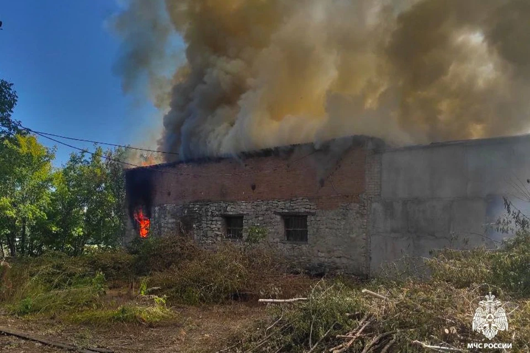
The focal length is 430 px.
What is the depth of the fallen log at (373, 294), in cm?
513.7
